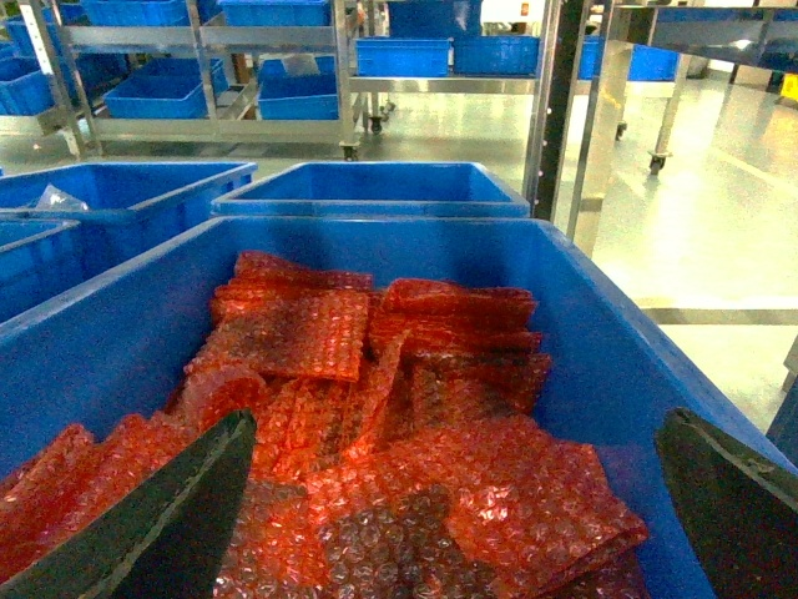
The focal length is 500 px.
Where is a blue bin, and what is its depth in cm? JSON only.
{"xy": [339, 190], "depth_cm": 97.9}
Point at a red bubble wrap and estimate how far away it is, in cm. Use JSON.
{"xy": [303, 336], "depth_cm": 40.9}
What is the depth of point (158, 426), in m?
0.28
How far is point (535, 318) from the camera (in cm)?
45.5
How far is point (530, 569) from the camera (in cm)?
21.2
